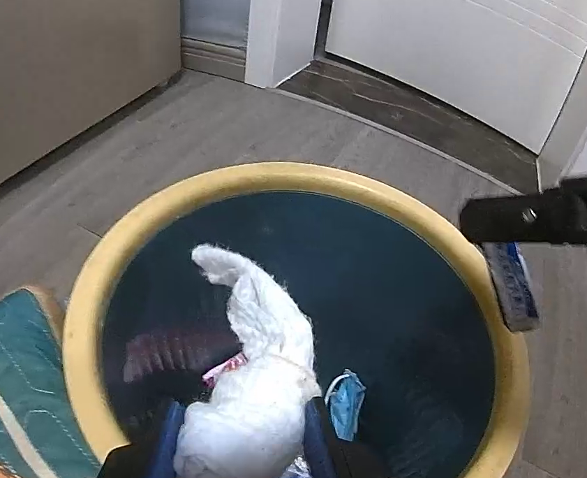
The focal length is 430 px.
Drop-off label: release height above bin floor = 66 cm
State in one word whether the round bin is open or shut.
Open
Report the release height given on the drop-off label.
The release height is 66 cm above the bin floor.
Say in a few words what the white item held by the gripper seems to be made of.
Soft tissue or cloth
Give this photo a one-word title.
Disposal
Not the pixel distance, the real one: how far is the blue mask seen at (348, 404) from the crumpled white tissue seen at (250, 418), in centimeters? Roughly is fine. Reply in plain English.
Around 30 cm.
